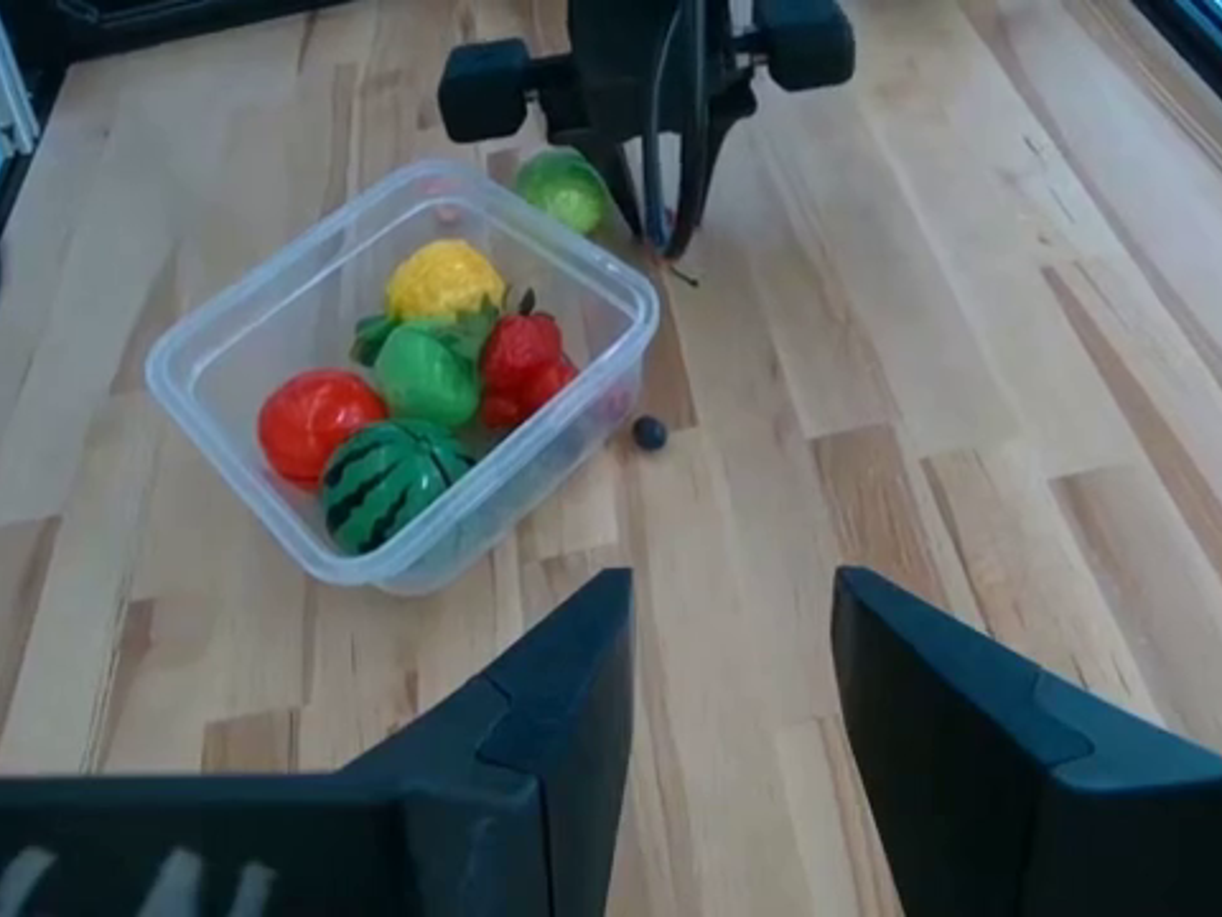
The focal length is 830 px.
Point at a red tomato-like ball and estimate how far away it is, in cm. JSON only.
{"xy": [324, 403], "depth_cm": 35.2}
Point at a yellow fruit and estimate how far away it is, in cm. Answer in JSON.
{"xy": [441, 284], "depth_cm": 39.4}
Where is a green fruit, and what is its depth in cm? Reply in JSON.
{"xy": [561, 189], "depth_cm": 44.9}
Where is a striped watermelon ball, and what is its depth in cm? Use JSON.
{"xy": [403, 459], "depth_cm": 32.6}
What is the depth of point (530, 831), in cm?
5.6
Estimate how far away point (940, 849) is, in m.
0.074
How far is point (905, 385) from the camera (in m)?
0.384
